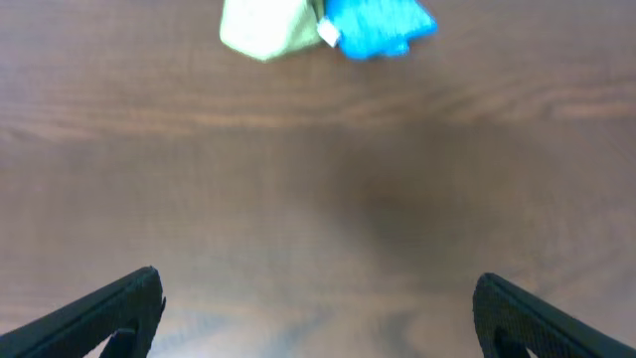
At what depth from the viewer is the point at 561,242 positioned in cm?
29.0

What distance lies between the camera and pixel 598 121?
338mm

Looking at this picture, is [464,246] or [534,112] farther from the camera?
[534,112]

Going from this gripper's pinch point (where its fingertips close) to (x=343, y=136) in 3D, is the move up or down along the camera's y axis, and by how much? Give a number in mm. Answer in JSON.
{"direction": "up", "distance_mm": 77}

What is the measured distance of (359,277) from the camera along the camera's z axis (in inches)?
10.97

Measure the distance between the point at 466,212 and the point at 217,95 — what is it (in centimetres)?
28.2

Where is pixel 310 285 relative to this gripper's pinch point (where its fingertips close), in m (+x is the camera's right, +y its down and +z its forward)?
(-0.004, 0.058, 0.182)

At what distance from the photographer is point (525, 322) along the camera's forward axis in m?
0.069

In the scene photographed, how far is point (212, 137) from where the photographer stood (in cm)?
33.3

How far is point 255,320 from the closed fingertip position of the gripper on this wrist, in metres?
0.197

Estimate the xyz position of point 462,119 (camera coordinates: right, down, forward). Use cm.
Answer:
(15.6, -6.1, 34.0)

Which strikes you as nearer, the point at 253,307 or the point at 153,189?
the point at 253,307

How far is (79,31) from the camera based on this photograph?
0.392 meters

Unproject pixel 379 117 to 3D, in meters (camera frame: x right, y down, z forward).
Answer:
(0.068, -0.063, 0.341)

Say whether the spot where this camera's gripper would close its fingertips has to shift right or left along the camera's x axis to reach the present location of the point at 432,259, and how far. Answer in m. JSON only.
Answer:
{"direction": "right", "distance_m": 0.104}

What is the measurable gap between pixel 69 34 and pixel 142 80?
0.127 meters

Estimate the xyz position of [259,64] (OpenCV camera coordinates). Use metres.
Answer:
(-0.063, -0.130, 0.370)

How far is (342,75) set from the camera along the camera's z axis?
1.190ft

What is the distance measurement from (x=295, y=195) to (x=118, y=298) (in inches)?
9.16

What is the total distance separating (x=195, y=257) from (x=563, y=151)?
0.375m

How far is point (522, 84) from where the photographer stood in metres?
0.357

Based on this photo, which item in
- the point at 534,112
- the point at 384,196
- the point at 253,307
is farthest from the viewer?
the point at 534,112

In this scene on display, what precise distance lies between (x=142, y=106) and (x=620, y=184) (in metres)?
0.493

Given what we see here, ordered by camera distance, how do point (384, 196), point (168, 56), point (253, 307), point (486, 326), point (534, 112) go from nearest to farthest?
point (486, 326) < point (253, 307) < point (384, 196) < point (534, 112) < point (168, 56)

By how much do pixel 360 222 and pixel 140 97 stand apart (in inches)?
10.73

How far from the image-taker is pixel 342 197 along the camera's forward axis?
0.307 m

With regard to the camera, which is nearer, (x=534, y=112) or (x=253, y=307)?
(x=253, y=307)
